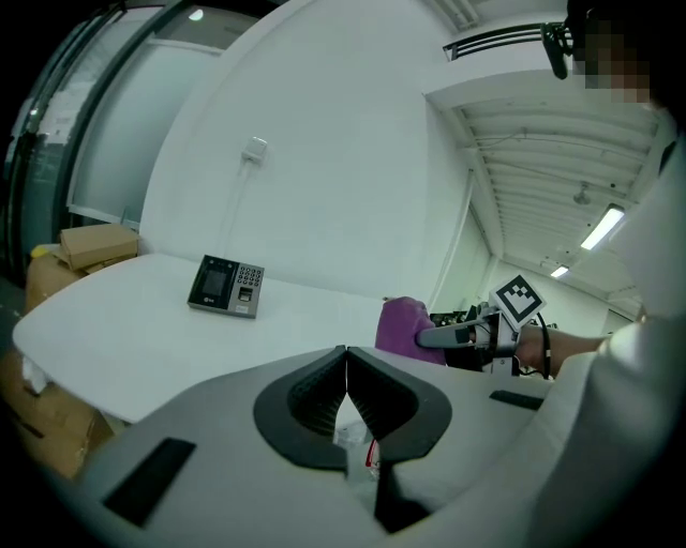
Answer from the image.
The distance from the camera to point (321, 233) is 31.7 inches.
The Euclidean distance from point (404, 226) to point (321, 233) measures 26.5 inches.
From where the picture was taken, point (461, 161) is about 55.0 inches away.
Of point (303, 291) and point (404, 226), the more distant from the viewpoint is point (404, 226).
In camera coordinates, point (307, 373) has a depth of 2.9 inches.
